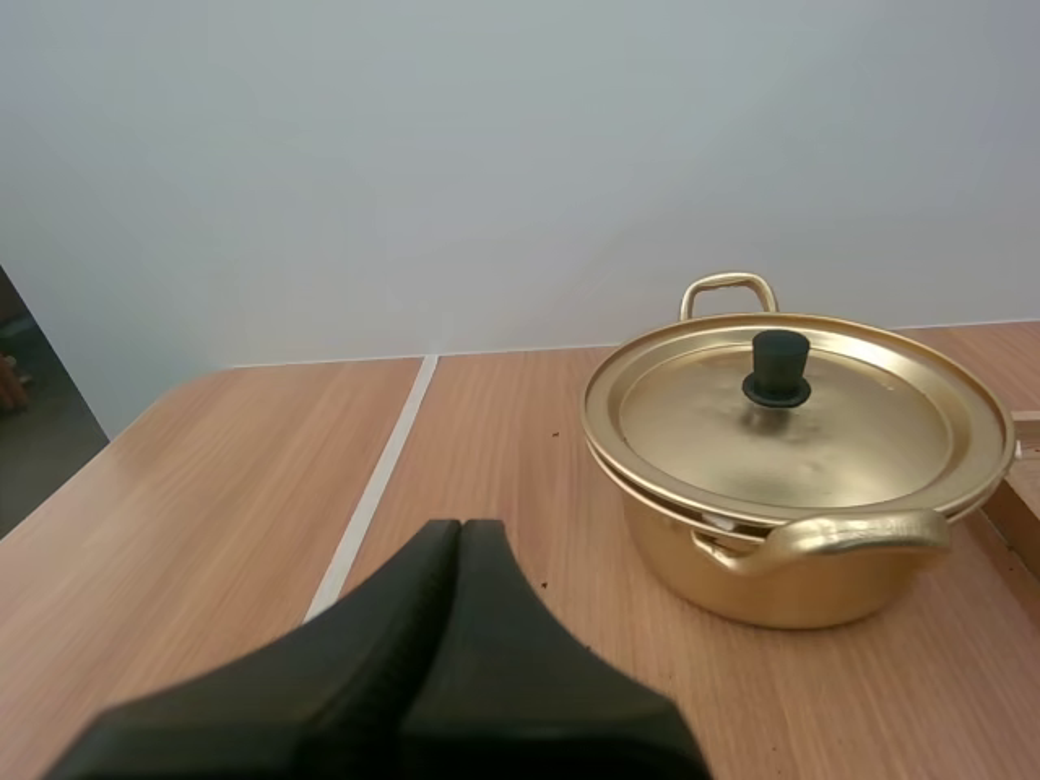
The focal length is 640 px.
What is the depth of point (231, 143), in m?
0.439
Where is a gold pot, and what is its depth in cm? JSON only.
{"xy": [797, 459], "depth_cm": 23.7}
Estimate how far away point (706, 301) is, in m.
0.469
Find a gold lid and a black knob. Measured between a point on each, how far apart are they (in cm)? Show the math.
Gold lid: at (897, 429), depth ≈ 25.0 cm
Black knob: at (777, 385), depth ≈ 26.3 cm
Difference across the image ≈ 4.7 cm
Depth difference = 26.3 - 25.0 = 1.3 cm
Total distance = √(difference across the image² + depth difference²) = √(4.7² + 1.3²) = 4.9 cm
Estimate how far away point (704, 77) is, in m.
0.391
